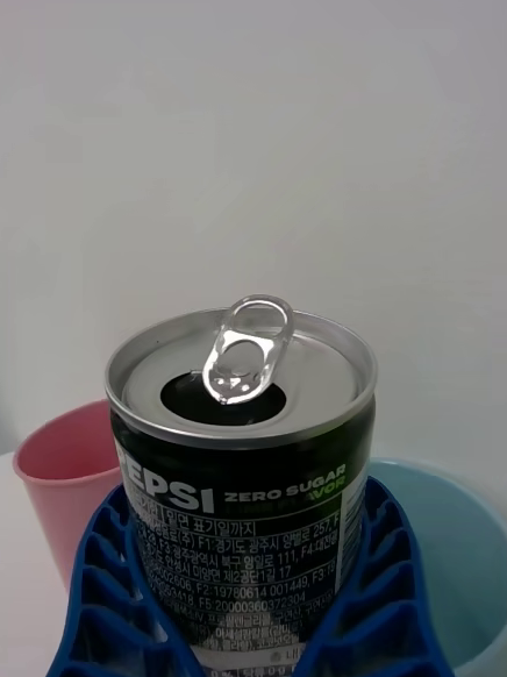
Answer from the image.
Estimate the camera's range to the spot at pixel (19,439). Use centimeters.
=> 86.7cm.
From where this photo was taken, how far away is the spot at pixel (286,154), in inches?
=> 12.1in.
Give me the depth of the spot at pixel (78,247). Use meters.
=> 0.508m.
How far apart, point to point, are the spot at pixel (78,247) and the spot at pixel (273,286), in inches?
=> 10.6in.
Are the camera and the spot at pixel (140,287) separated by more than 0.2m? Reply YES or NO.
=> YES.
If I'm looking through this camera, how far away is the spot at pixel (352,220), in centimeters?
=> 29.4cm.
